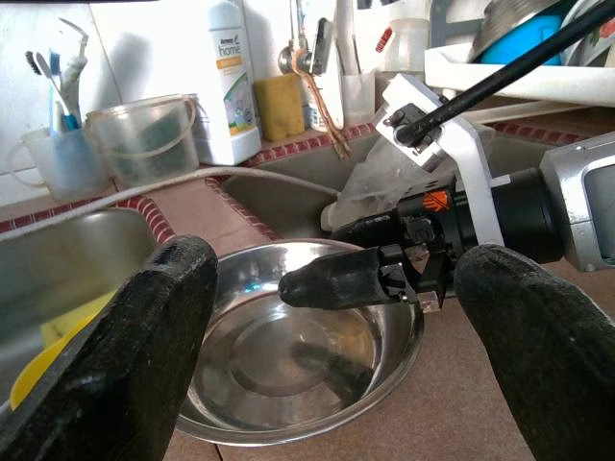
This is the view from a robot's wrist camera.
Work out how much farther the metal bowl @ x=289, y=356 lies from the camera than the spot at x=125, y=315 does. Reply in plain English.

The additional distance from the camera to the metal bowl @ x=289, y=356, beyond the spot at x=125, y=315, is 0.145m.

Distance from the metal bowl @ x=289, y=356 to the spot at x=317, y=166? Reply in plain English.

The distance separating the spot at x=317, y=166 and the metal bowl @ x=289, y=356 is roughly 0.413m.

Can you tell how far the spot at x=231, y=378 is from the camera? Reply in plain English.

The distance between the lens and the spot at x=231, y=378 is 0.201m.

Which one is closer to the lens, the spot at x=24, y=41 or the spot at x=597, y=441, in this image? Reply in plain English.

Between the spot at x=24, y=41 and the spot at x=597, y=441, the lens is nearest to the spot at x=597, y=441.

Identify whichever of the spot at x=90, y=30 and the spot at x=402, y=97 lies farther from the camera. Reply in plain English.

Measured from the camera, the farther of the spot at x=90, y=30 and the spot at x=402, y=97 is the spot at x=90, y=30.

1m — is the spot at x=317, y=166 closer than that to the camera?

yep

